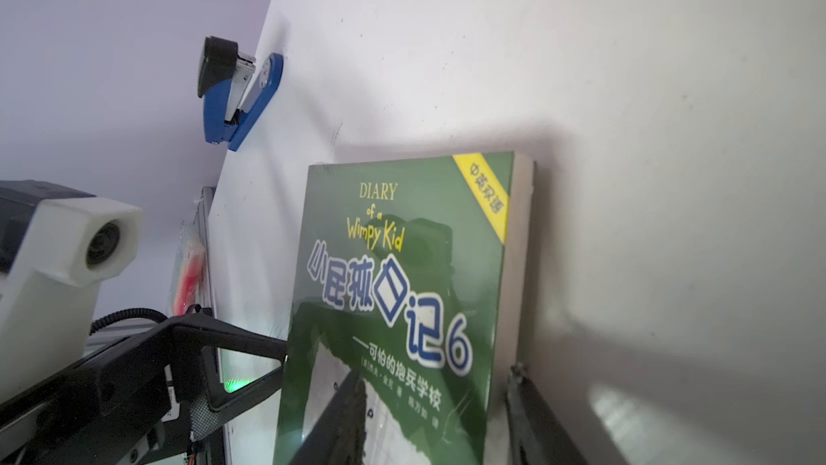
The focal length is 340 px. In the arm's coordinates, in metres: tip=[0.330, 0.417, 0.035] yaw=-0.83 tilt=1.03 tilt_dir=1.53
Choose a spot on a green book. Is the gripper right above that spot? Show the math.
Green book: pixel (407, 287)
Going straight down, the gripper lands at: (446, 385)
Error right in the image ≈ -0.019 m
Error up in the image ≈ 0.025 m
Image right, in the arm's axes = (cos(yaw), sin(yaw)) = (cos(-0.83), sin(-0.83)) = (0.675, -0.738)
Image up, in the arm's axes = (-sin(yaw), cos(yaw)) = (0.738, 0.675)
Move = error right × image right + error up × image up = -0.019 × (0.675, -0.738) + 0.025 × (0.738, 0.675) = (0.006, 0.031) m
New position = tip + move = (0.330, 0.417) + (0.006, 0.031) = (0.336, 0.448) m
Length of the move = √(0.006² + 0.031²) = 0.032 m
Lined up (within 0.02 m)? 0.032 ≥ 0.02, so no
